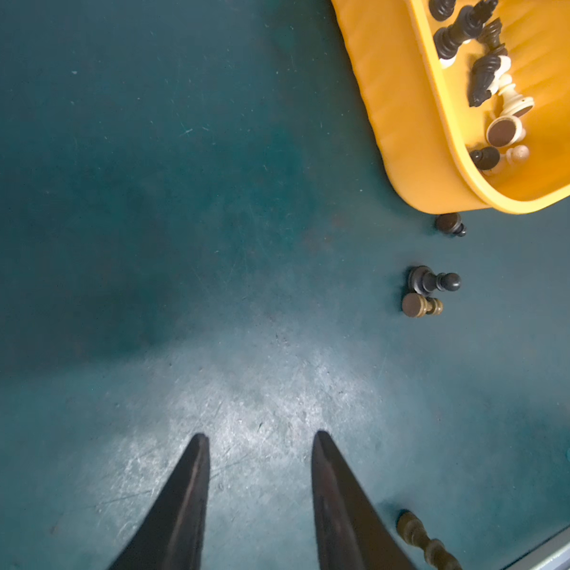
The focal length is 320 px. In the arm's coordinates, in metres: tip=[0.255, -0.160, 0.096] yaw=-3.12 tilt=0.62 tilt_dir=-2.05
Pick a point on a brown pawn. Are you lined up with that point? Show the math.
Brown pawn: pixel (420, 305)
Going straight down, the gripper lands at: (210, 385)
Offset right in the picture ≈ 0.136 m
Offset up in the picture ≈ 0.040 m
Picture right, in the arm's axes = (cos(yaw), sin(yaw)) = (cos(-3.12), sin(-3.12)) = (-1.000, -0.022)
Picture up, in the arm's axes = (-sin(yaw), cos(yaw)) = (0.022, -1.000)
Move = offset right × picture right + offset up × picture up = 0.136 × (-1.000, -0.022) + 0.040 × (0.022, -1.000) = (-0.135, -0.043) m
Goal = tip + move = (0.255, -0.160) + (-0.135, -0.043) = (0.120, -0.203) m
Distance to move = √((-0.135)² + (-0.043)²) = 0.142 m
Lined up (within 0.02 m)? 0.142 ≥ 0.02, so no
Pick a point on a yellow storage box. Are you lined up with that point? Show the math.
Yellow storage box: pixel (562, 38)
Going straight down, the gripper lands at: (210, 385)
Offset right in the picture ≈ 0.237 m
Offset up in the picture ≈ 0.211 m
Picture right, in the arm's axes = (cos(yaw), sin(yaw)) = (cos(-3.12), sin(-3.12)) = (-1.000, -0.022)
Picture up, in the arm's axes = (-sin(yaw), cos(yaw)) = (0.022, -1.000)
Move = offset right × picture right + offset up × picture up = 0.237 × (-1.000, -0.022) + 0.211 × (0.022, -1.000) = (-0.232, -0.216) m
Goal = tip + move = (0.255, -0.160) + (-0.232, -0.216) = (0.023, -0.376) m
Distance to move = √((-0.232)² + (-0.216)²) = 0.317 m
Lined up (within 0.02 m)? 0.317 ≥ 0.02, so no
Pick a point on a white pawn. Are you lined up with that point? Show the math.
White pawn: pixel (515, 157)
Going straight down, the gripper lands at: (210, 385)
Offset right in the picture ≈ 0.216 m
Offset up in the picture ≈ 0.138 m
Picture right, in the arm's axes = (cos(yaw), sin(yaw)) = (cos(-3.12), sin(-3.12)) = (-1.000, -0.022)
Picture up, in the arm's axes = (-sin(yaw), cos(yaw)) = (0.022, -1.000)
Move = offset right × picture right + offset up × picture up = 0.216 × (-1.000, -0.022) + 0.138 × (0.022, -1.000) = (-0.213, -0.143) m
Goal = tip + move = (0.255, -0.160) + (-0.213, -0.143) = (0.042, -0.303) m
Distance to move = √((-0.213)² + (-0.143)²) = 0.257 m
Lined up (within 0.02 m)? 0.257 ≥ 0.02, so no
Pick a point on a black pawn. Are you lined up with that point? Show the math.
Black pawn: pixel (464, 30)
Going straight down, the gripper lands at: (210, 385)
Offset right in the picture ≈ 0.133 m
Offset up in the picture ≈ 0.184 m
Picture right, in the arm's axes = (cos(yaw), sin(yaw)) = (cos(-3.12), sin(-3.12)) = (-1.000, -0.022)
Picture up, in the arm's axes = (-sin(yaw), cos(yaw)) = (0.022, -1.000)
Move = offset right × picture right + offset up × picture up = 0.133 × (-1.000, -0.022) + 0.184 × (0.022, -1.000) = (-0.129, -0.187) m
Goal = tip + move = (0.255, -0.160) + (-0.129, -0.187) = (0.126, -0.347) m
Distance to move = √((-0.129)² + (-0.187)²) = 0.227 m
Lined up (within 0.02 m)? 0.227 ≥ 0.02, so no
